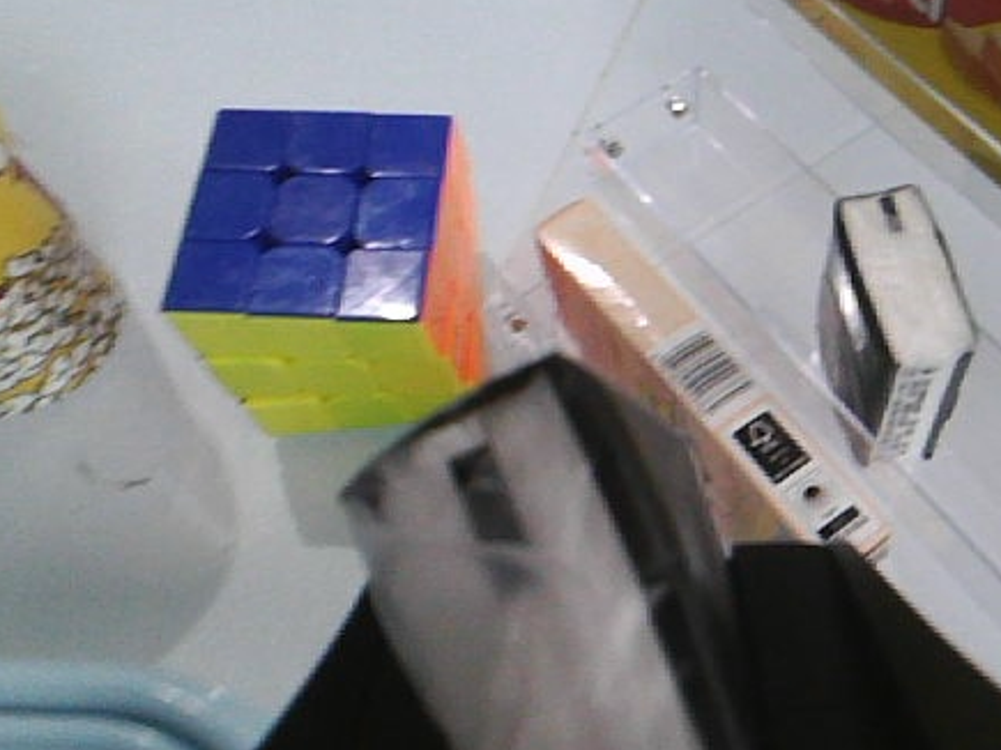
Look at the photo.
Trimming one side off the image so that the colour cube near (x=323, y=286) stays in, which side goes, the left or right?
right
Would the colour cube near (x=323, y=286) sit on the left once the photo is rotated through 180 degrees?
no
